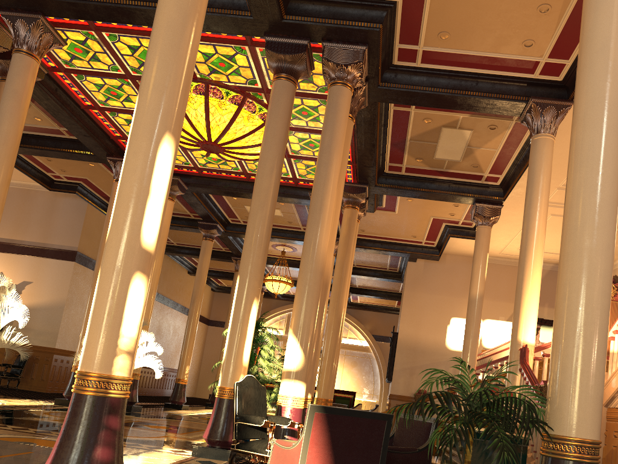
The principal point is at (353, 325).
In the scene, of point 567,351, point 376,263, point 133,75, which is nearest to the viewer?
point 567,351

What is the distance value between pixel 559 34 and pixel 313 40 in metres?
3.38

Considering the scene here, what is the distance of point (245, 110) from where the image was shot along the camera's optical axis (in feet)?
31.7

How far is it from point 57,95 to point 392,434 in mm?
9766

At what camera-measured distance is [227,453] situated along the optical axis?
21.9 feet

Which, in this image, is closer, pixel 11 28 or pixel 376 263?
pixel 11 28

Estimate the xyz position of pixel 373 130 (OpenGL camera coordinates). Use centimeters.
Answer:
(37, 360, -970)

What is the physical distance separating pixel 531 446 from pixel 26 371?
588 inches

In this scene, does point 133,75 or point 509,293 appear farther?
point 509,293

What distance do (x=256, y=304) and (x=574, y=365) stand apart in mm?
4669

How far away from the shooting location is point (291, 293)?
28550mm

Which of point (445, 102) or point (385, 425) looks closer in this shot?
point (385, 425)

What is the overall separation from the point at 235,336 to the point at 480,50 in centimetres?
539

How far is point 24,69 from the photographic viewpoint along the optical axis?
304 inches

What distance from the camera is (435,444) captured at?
7698 millimetres

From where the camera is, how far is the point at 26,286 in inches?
629

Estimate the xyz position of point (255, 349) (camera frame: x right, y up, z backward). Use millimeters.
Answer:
(-1448, -367, -8051)

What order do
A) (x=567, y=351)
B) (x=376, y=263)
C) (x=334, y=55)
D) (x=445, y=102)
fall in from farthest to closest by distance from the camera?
(x=376, y=263), (x=445, y=102), (x=334, y=55), (x=567, y=351)

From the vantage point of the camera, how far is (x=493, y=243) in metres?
16.3

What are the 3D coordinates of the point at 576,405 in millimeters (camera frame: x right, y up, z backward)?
(1460, -514, -3368)

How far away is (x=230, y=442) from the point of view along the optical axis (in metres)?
6.78

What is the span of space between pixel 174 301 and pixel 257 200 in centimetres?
1814

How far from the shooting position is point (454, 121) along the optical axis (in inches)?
378
